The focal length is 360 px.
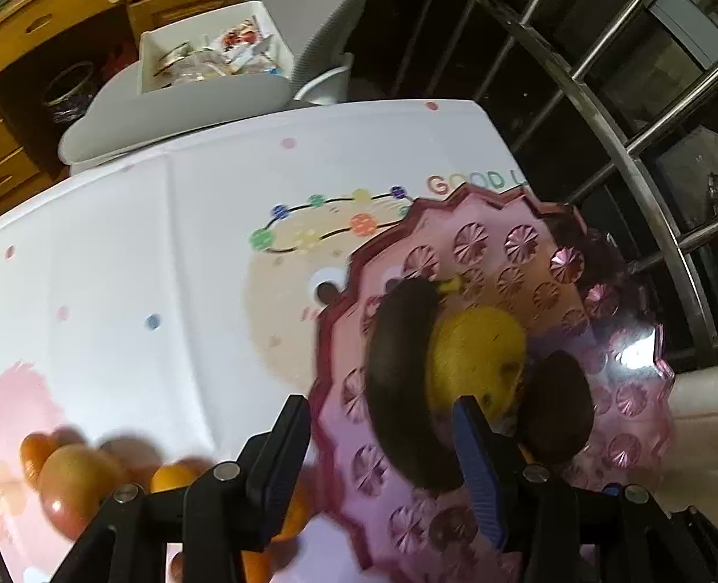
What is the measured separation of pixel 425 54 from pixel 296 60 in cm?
35.5

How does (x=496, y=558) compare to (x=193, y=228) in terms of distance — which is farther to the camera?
(x=193, y=228)

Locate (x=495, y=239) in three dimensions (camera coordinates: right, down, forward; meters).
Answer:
(0.093, -0.037, 0.229)

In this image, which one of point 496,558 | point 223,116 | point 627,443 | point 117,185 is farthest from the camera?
point 223,116

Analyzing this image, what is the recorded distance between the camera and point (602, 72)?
0.281 meters

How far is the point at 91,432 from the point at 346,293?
0.211 meters

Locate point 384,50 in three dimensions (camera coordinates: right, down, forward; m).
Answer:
(0.049, -0.549, 0.668)

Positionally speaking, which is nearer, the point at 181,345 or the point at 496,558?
the point at 496,558

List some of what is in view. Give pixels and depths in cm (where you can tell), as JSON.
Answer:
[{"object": "yellow pear", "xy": [476, 358], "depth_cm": 17.9}, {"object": "red apple", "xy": [75, 487]}, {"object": "pink glass plate", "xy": [494, 253]}, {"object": "grey chair", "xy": [177, 109], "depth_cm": 25.9}, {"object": "dark avocado", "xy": [558, 409], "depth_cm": 19.2}, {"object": "dark overripe banana", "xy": [401, 379], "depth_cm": 17.1}]

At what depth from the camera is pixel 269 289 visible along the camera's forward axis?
0.240m

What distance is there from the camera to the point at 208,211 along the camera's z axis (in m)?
0.252

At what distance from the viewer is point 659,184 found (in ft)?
0.909

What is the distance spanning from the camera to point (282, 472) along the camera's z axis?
80 millimetres

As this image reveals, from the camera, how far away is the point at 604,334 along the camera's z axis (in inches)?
9.24

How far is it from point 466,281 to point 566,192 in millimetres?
289

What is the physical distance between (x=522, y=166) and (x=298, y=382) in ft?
1.447

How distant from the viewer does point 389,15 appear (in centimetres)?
57.5

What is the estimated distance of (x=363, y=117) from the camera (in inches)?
12.02
